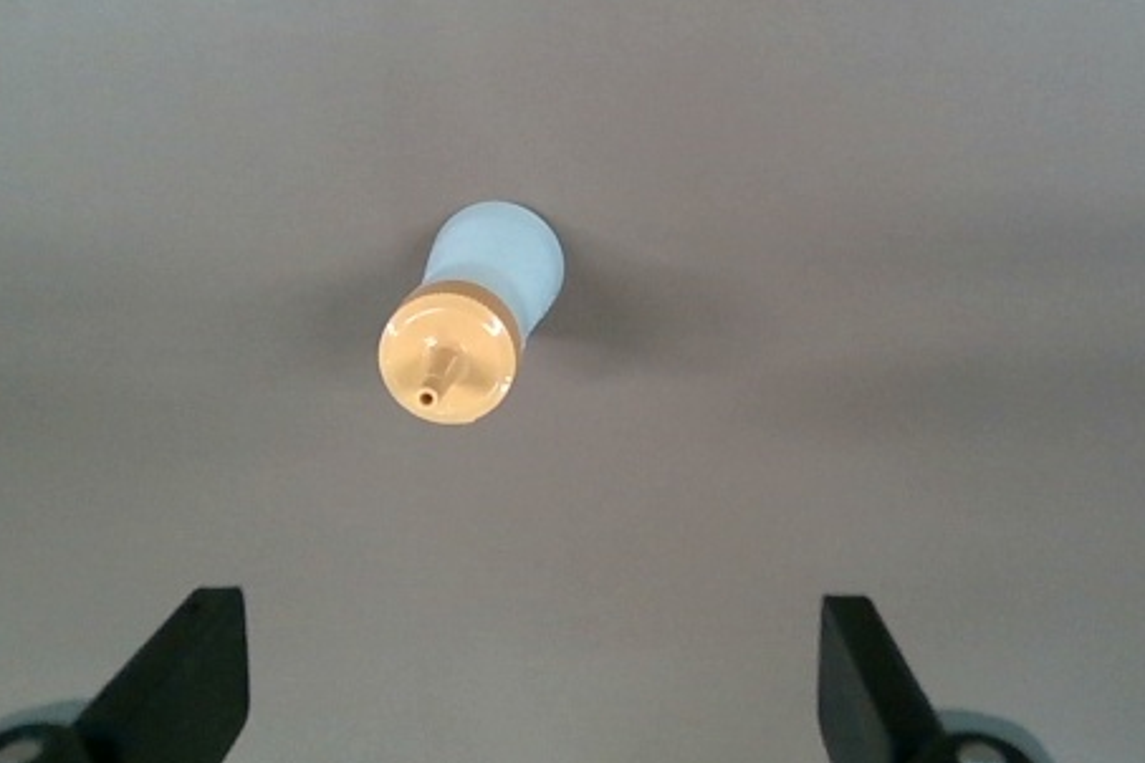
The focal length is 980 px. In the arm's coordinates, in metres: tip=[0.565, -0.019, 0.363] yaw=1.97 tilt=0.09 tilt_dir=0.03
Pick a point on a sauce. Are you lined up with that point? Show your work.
Sauce: pixel (468, 317)
Spot straight below the gripper: (599, 236)
Offset right in the picture ≈ -0.045 m
Offset up in the picture ≈ -0.003 m
Picture right, in the arm's axes = (cos(yaw), sin(yaw)) = (cos(1.97), sin(1.97)) = (-0.389, 0.921)
Picture up, in the arm's axes = (-sin(yaw), cos(yaw)) = (-0.921, -0.389)
Move = offset right × picture right + offset up × picture up = -0.045 × (-0.389, 0.921) + (-0.003) × (-0.921, -0.389) = (0.020, -0.040) m
Goal = tip + move = (0.565, -0.019) + (0.020, -0.040) = (0.585, -0.059) m
Length of the move = √(0.020² + (-0.040)²) = 0.045 m
Lined up (within 0.02 m)? 0.045 ≥ 0.02, so no
